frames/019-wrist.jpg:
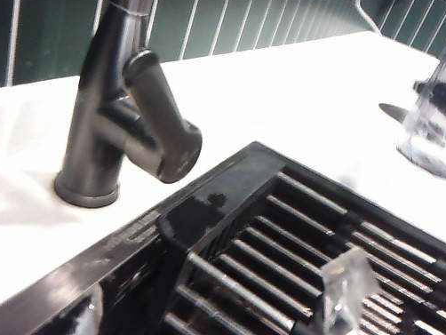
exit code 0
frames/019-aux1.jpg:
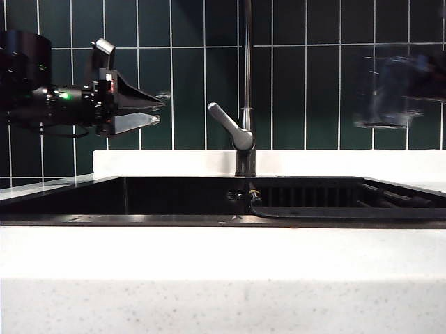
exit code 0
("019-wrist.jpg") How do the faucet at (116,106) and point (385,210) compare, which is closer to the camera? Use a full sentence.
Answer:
Looking at the faucet at (116,106) and point (385,210), what sits nearer the lens is the faucet at (116,106).
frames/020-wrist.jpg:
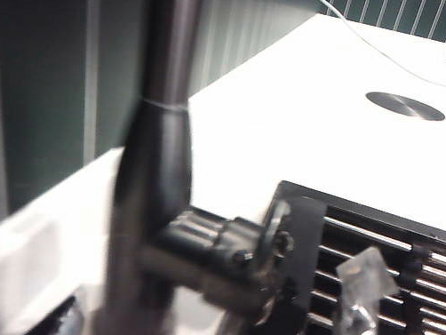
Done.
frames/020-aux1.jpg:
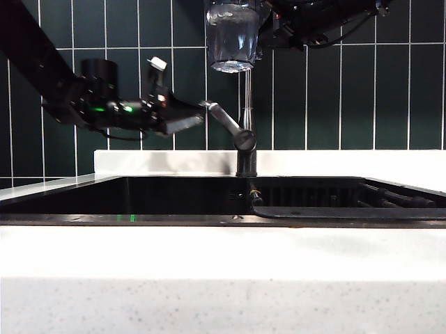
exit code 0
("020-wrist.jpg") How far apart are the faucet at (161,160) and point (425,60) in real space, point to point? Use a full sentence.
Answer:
The real-world distance between the faucet at (161,160) and point (425,60) is approximately 1569 millimeters.
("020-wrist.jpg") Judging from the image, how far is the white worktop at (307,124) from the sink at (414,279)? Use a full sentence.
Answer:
The direct distance between the white worktop at (307,124) and the sink at (414,279) works out to 303 millimeters.
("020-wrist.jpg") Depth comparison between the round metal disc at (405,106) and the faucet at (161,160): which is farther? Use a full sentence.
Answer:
Measured from the camera, the farther of the round metal disc at (405,106) and the faucet at (161,160) is the round metal disc.
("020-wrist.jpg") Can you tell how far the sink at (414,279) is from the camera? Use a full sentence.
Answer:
The sink at (414,279) appears at a camera distance of 386 millimeters.
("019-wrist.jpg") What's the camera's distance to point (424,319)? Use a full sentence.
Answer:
The distance between the lens and point (424,319) is 422 millimeters.
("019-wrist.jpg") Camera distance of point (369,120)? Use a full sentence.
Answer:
From where the picture was taken, point (369,120) is about 767 millimeters away.
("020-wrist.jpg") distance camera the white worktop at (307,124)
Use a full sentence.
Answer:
Looking through the camera, the white worktop at (307,124) is about 627 millimeters away.
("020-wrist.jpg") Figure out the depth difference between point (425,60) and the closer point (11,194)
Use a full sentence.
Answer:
The front-to-back separation from point (11,194) back to point (425,60) is 1250 millimeters.
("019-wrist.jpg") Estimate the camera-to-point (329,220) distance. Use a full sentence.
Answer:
Along the camera's viewing axis, point (329,220) is 448 millimeters out.
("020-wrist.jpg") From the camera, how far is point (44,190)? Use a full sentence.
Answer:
Point (44,190) sits 250 millimeters from the camera.
